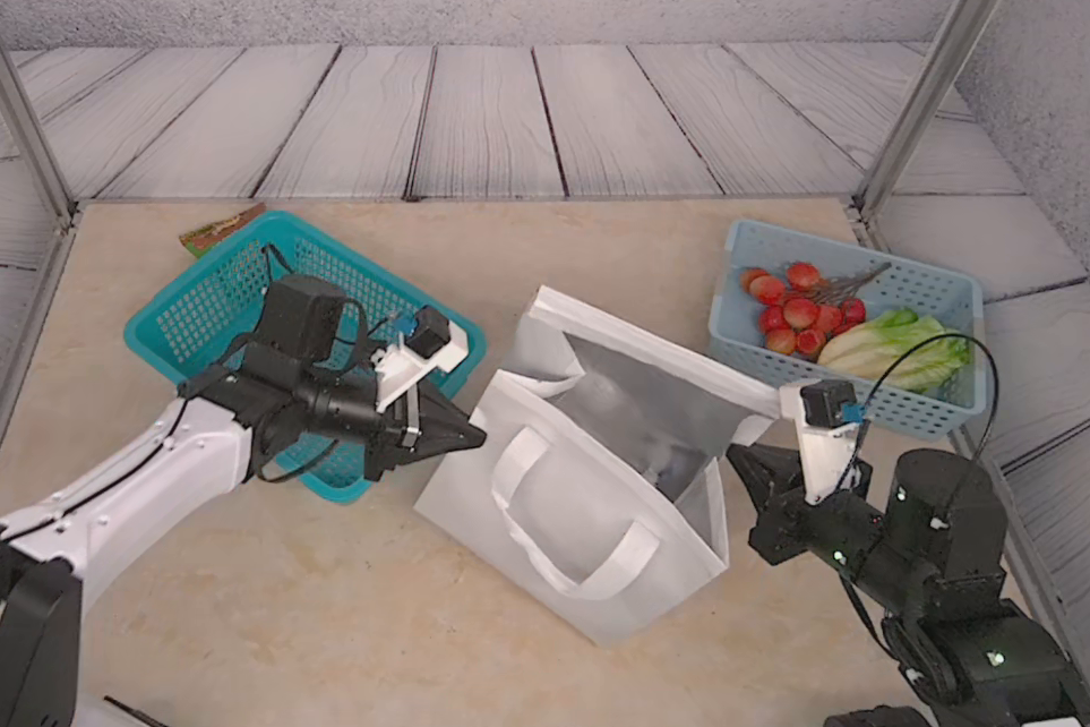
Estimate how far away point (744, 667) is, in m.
0.831
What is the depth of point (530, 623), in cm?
84.4
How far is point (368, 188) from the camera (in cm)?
126.8
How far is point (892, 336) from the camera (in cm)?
101.6
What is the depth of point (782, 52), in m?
1.091
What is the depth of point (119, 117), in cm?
116.2
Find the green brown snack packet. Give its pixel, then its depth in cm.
(196, 240), 117.5 cm
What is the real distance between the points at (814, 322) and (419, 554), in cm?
55.9
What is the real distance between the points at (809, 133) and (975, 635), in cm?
79.7
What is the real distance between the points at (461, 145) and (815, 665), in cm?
74.0
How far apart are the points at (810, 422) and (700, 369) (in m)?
0.092
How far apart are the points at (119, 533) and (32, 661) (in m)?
0.085
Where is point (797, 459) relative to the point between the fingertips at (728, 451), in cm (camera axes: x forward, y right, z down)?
-10.4, 1.6, -1.7
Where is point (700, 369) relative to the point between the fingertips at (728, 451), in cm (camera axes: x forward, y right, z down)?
-5.6, -4.4, -8.0
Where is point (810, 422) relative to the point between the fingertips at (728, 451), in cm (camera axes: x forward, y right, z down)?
-10.9, 2.4, -4.6
